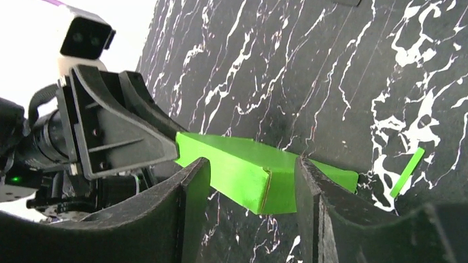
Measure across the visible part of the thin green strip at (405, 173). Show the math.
Physical size: about 3.5 cm
Edges: (392, 196), (422, 148)
Size in the image = sqrt((422 - 392)^2 + (196 - 148)^2) = 57 px
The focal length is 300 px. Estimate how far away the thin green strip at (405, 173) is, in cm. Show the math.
Depth = focal length * physical size / size in the image = 300 * 3.5 / 57 = 18.4 cm
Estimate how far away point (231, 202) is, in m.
0.313
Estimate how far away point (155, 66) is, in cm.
56.2
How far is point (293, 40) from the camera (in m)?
0.275
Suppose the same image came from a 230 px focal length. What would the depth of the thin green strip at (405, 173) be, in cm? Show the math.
Depth = focal length * physical size / size in the image = 230 * 3.5 / 57 = 14.1 cm
